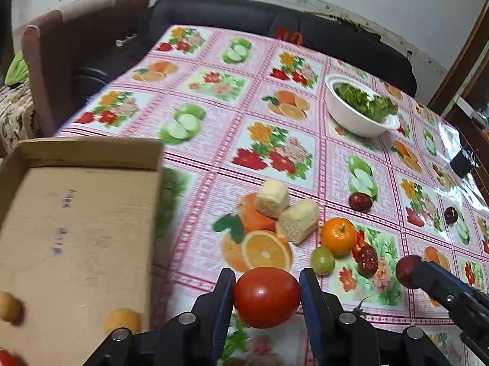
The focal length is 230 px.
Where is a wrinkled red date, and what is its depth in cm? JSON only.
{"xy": [368, 260], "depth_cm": 20.6}
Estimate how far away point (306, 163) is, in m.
0.280
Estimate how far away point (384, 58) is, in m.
1.078
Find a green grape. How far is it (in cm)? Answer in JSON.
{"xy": [323, 261], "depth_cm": 19.3}
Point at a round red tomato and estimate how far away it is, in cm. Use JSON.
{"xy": [267, 297], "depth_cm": 10.3}
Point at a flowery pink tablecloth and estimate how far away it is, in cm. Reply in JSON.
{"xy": [219, 128], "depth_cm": 27.5}
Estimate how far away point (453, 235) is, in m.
0.297
